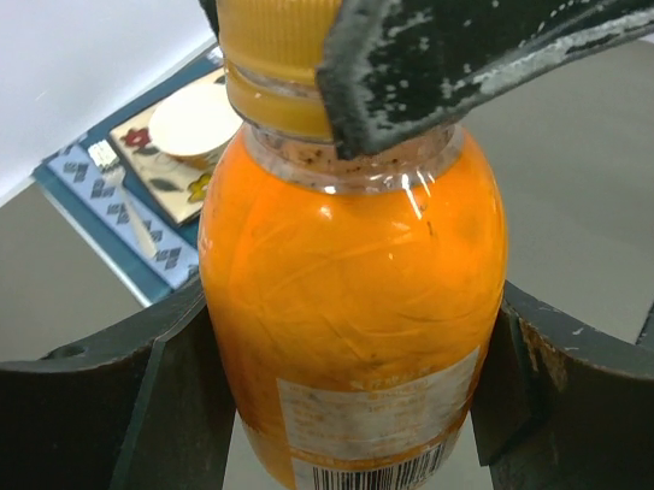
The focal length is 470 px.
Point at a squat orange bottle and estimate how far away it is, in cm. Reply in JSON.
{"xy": [352, 275], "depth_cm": 7.2}
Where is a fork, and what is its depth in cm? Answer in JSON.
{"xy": [104, 154], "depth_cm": 62.9}
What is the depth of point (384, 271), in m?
0.072
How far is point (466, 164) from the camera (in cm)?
8.1
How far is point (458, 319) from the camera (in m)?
0.080
